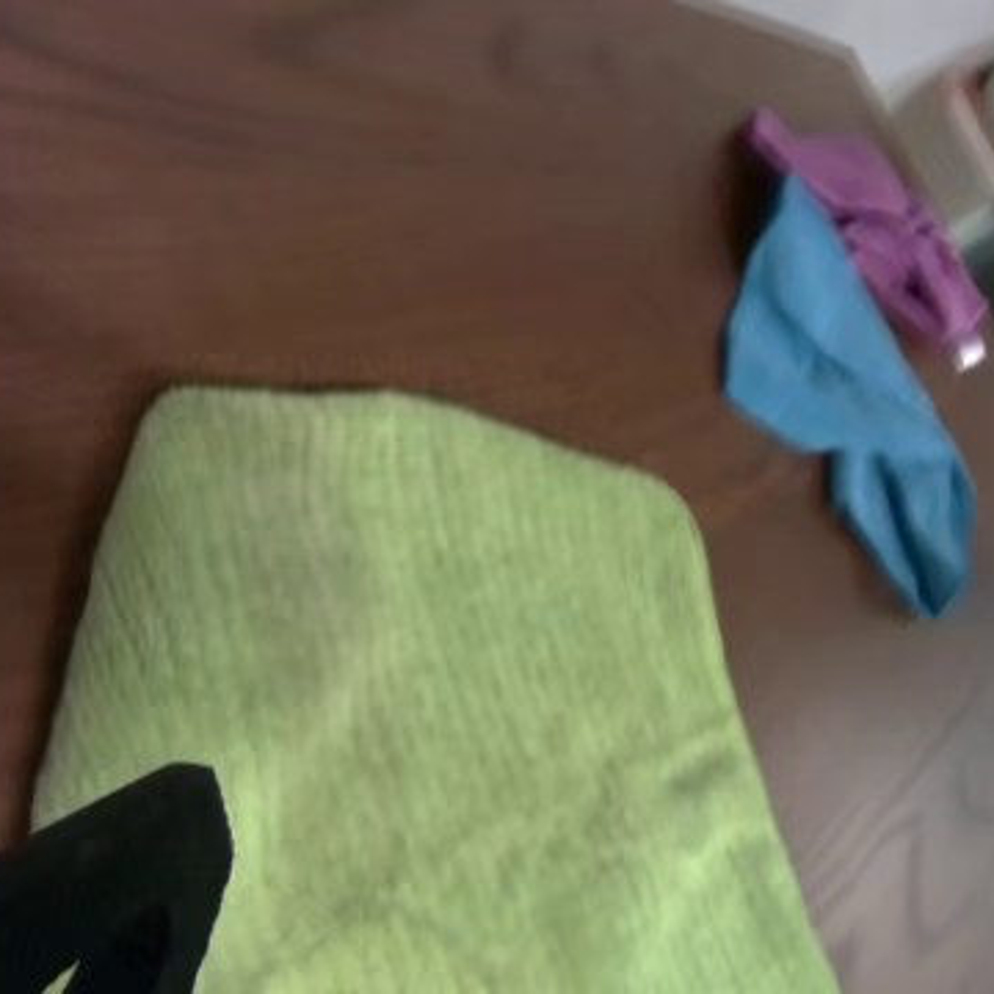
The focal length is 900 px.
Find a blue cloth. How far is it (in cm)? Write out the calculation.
Pixel: (818, 376)
Opposite edges: (752, 259), (946, 606)
Size in the image = sqrt((946 - 752)**2 + (606 - 259)**2) = 398 px
Actual size ~ 23.2 cm
Distance from the camera = focal length * actual size / size in the image = 900 * 23.2 / 398 = 52.5 cm
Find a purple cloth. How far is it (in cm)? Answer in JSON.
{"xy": [895, 238], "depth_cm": 63.0}
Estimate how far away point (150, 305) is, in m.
0.269
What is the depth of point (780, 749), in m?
0.393
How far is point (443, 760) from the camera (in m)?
0.274
